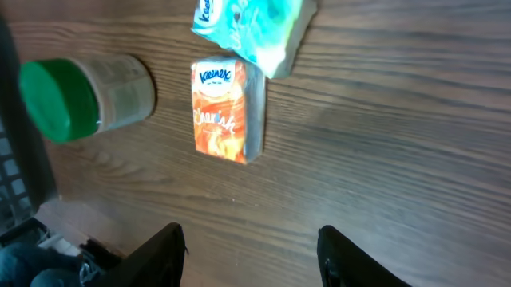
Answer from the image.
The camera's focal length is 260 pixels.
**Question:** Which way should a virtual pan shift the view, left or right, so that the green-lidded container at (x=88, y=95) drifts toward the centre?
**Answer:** left

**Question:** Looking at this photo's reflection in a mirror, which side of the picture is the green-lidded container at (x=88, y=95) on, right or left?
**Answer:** right

